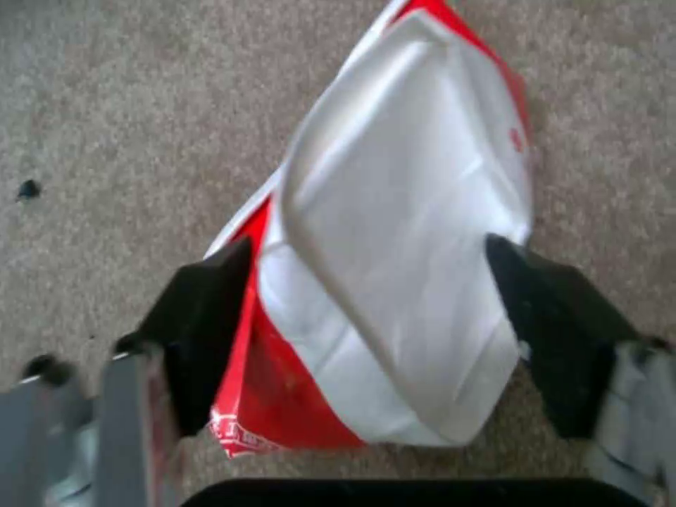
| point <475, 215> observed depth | 13.3 centimeters |
